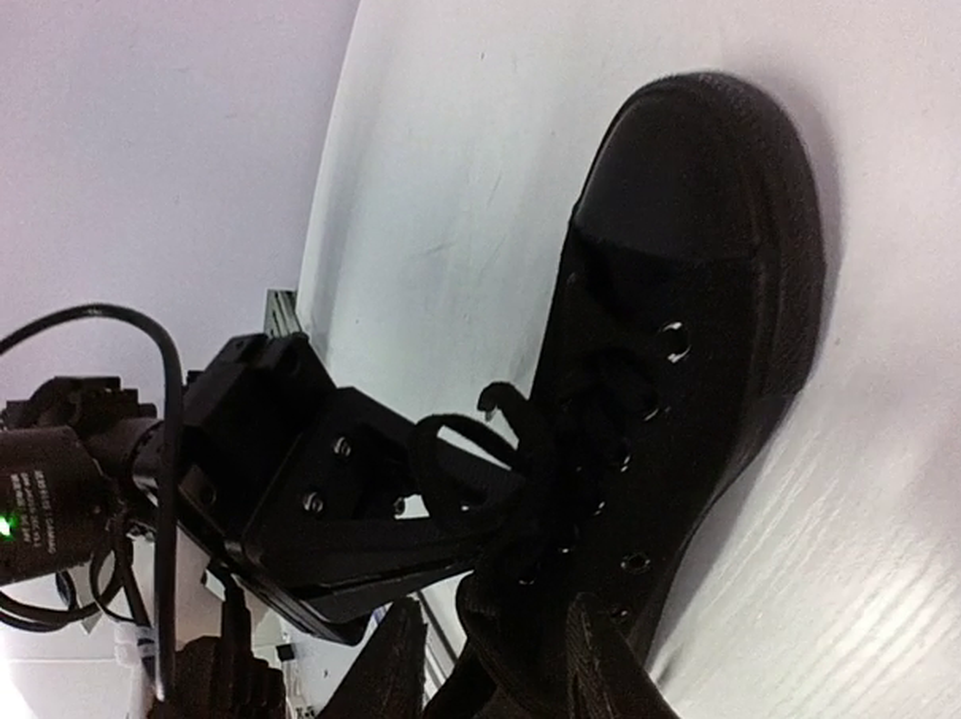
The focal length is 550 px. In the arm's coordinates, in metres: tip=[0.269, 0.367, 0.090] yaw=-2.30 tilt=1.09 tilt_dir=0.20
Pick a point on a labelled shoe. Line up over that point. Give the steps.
Labelled shoe: at (683, 322)
Where the gripper would land: (763, 524)
Error right in the picture ≈ 0.003 m
Error up in the picture ≈ 0.058 m
Picture right, in the arm's axes = (cos(yaw), sin(yaw)) = (cos(-2.30), sin(-2.30)) = (-0.666, -0.746)
Picture up, in the arm's axes = (-sin(yaw), cos(yaw)) = (0.746, -0.666)
Move = error right × picture right + error up × picture up = 0.003 × (-0.666, -0.746) + 0.058 × (0.746, -0.666) = (0.041, -0.041) m
Goal = tip + move = (0.269, 0.367) + (0.041, -0.041) = (0.310, 0.326) m
Distance to move = √(0.041² + (-0.041)²) = 0.058 m
Lined up already (within 0.02 m)? 0.058 ≥ 0.02, so no
